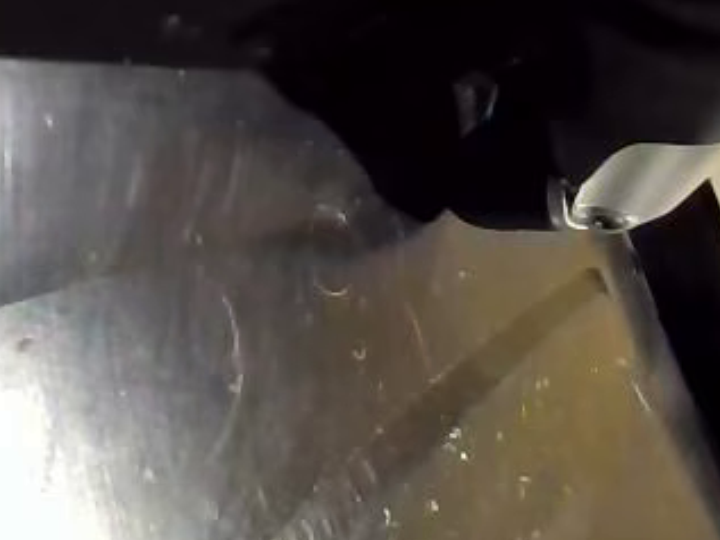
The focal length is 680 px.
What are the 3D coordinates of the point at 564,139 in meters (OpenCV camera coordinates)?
(0.026, -0.017, 0.090)

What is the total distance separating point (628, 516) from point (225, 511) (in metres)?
0.09

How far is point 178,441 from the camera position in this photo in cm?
7.3

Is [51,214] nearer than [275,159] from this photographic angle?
Yes

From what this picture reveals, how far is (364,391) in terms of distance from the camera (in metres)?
0.10

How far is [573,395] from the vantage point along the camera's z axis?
134 mm

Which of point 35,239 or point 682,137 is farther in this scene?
point 682,137

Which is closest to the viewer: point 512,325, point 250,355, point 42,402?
point 42,402

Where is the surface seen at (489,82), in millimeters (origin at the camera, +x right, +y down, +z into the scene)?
(17, -25, 93)

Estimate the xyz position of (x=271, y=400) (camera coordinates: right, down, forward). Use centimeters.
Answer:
(-1.1, 1.6, 8.4)

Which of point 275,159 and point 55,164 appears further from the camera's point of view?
point 275,159

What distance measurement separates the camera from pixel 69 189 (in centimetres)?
6.5

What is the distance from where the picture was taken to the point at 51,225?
2.52 inches

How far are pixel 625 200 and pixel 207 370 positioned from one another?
6.0 centimetres

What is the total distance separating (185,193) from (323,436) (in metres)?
0.04

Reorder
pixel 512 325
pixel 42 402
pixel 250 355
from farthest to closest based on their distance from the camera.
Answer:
pixel 512 325
pixel 250 355
pixel 42 402

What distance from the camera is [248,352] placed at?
8.3 centimetres

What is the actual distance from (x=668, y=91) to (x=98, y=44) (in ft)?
0.20

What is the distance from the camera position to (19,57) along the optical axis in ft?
0.20

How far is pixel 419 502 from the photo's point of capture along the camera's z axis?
99 millimetres

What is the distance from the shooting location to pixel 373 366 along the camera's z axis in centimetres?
9.8

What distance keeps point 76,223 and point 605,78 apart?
0.06 metres
